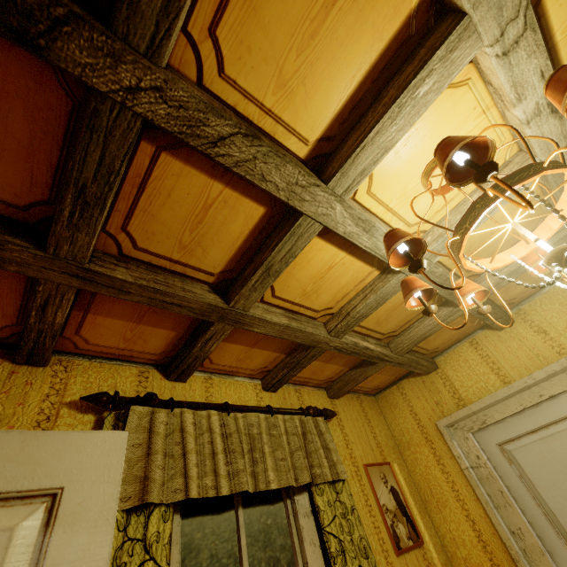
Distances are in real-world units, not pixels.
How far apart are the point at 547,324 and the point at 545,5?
2.43 meters

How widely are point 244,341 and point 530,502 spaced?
8.71ft

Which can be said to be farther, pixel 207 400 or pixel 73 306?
pixel 207 400

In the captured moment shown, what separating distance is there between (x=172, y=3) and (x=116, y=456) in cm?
130

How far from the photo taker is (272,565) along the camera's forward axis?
177cm

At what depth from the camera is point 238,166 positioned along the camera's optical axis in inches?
42.8

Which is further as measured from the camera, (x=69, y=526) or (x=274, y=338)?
(x=274, y=338)

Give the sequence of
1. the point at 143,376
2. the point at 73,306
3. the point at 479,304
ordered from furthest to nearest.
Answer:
1. the point at 143,376
2. the point at 73,306
3. the point at 479,304

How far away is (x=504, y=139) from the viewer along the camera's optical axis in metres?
1.41

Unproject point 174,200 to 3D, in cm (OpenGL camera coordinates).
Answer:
(-48, 37, -125)

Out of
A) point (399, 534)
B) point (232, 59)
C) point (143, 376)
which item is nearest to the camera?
point (232, 59)

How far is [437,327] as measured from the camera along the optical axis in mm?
2426

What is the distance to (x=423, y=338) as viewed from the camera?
8.27ft

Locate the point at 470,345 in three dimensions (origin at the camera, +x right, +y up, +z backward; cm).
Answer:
(193, -64, -291)

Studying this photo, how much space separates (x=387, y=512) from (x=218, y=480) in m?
1.73

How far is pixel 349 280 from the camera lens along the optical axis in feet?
6.24

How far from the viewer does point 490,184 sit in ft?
5.04

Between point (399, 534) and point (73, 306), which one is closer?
point (73, 306)

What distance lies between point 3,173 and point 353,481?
3046 mm

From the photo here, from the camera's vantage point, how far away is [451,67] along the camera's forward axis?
1021 mm

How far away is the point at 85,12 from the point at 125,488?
1.85m

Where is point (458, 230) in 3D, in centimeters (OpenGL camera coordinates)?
(68, 21, -110)

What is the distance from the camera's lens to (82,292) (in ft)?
4.87
